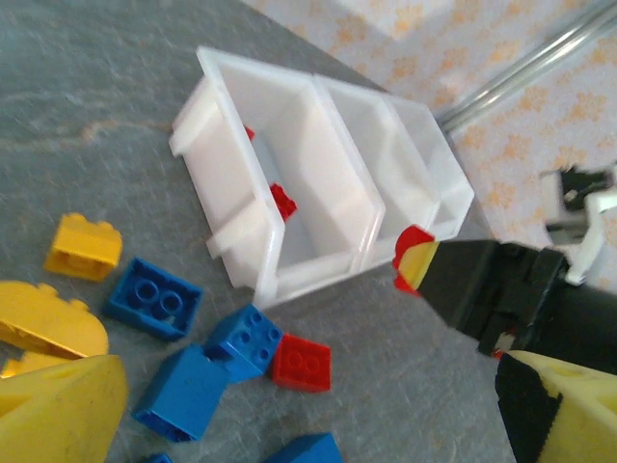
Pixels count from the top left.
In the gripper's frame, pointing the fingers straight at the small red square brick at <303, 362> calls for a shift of 0.4 cm to the left and 13.1 cm down.
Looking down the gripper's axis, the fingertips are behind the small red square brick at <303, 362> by 13.6 cm.
